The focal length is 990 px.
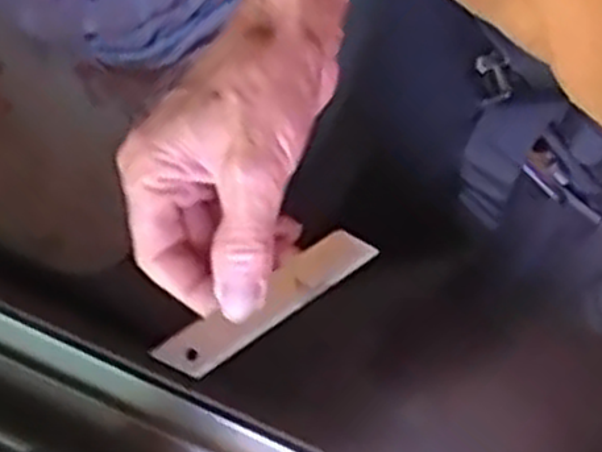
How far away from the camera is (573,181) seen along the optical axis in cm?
47.5

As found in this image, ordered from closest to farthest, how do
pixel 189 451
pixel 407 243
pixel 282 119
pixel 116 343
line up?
pixel 282 119
pixel 189 451
pixel 116 343
pixel 407 243

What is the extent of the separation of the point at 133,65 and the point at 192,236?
68.8 cm

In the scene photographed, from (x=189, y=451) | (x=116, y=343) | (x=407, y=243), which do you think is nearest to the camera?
(x=189, y=451)

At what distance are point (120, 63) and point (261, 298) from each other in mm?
711

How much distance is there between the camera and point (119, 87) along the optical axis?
1083 mm

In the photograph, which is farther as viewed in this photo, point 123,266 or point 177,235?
point 123,266

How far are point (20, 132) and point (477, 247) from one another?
0.663 meters

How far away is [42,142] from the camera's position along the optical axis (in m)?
1.085

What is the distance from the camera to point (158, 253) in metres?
0.396

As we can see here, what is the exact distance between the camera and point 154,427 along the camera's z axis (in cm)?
55.2

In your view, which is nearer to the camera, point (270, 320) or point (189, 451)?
point (270, 320)

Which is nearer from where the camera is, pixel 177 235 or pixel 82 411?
pixel 177 235

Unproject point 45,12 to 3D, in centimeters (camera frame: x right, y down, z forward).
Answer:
(-27.5, -23.0, 108.3)

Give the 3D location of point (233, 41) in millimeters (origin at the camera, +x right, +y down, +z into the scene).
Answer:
(-26, -73, 392)

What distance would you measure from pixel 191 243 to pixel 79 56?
2.369ft

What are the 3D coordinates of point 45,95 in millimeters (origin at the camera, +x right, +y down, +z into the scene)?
(-275, -141, 1087)

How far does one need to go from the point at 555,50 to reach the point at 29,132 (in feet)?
2.592

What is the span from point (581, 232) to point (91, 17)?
701 mm

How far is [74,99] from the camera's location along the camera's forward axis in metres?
1.081

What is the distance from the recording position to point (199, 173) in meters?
0.398

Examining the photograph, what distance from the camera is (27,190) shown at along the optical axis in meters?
1.083

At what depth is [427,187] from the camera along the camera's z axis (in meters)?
1.413
